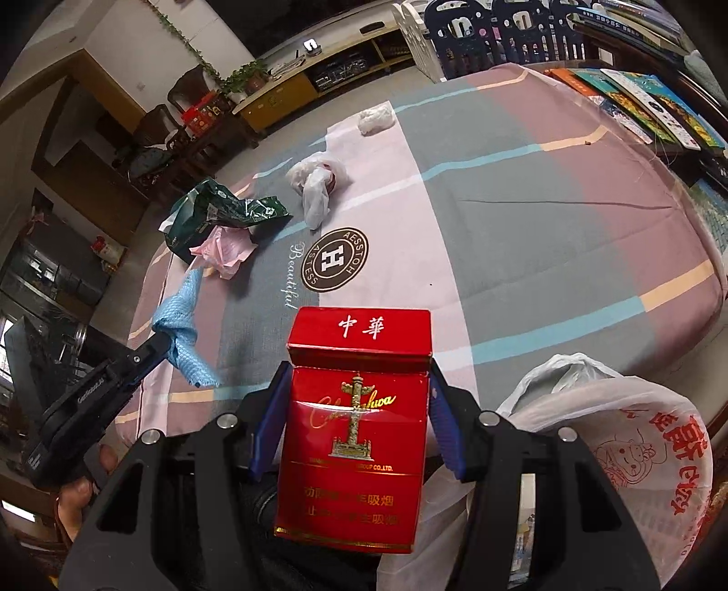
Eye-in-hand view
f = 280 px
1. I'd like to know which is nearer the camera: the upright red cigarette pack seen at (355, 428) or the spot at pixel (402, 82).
That would be the upright red cigarette pack seen at (355, 428).
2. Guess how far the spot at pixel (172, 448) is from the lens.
That's 6.3 cm.
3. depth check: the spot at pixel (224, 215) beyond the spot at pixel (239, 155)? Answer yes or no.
No
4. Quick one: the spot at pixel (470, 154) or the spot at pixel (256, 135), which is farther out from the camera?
The spot at pixel (256, 135) is the farther one.
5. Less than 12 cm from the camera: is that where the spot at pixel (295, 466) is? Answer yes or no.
Yes
